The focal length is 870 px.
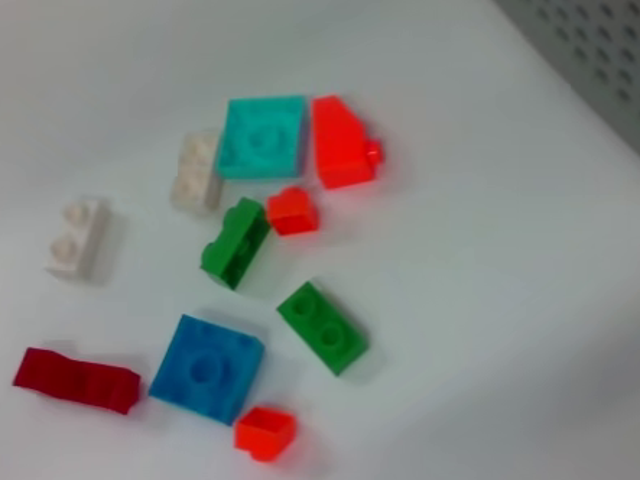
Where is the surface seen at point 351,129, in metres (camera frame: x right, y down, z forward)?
(0.012, -0.041, 0.322)

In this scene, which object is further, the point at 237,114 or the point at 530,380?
the point at 237,114

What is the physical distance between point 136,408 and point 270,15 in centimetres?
17.3

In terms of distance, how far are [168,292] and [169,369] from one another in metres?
0.036

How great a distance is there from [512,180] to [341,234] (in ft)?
0.209

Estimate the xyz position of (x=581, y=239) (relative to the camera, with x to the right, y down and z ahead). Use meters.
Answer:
(0.088, 0.000, 0.296)

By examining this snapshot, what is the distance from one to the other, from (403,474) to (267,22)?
197 mm

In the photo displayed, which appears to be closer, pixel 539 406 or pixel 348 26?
pixel 539 406

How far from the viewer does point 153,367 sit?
321 mm

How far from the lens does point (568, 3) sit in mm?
270

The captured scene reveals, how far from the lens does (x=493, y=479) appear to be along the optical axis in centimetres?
27.3

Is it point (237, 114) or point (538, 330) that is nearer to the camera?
point (538, 330)

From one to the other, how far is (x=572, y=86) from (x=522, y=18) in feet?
0.100

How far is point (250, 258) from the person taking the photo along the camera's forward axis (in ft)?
1.070

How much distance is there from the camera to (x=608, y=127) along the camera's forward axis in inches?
12.14

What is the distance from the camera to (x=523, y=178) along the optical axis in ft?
1.021

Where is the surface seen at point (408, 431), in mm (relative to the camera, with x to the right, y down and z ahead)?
(29, 63, 286)

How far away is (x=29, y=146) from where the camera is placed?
381 mm

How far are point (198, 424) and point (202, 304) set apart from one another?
0.148 feet

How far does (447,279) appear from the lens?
0.997ft

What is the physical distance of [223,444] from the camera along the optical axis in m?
0.302
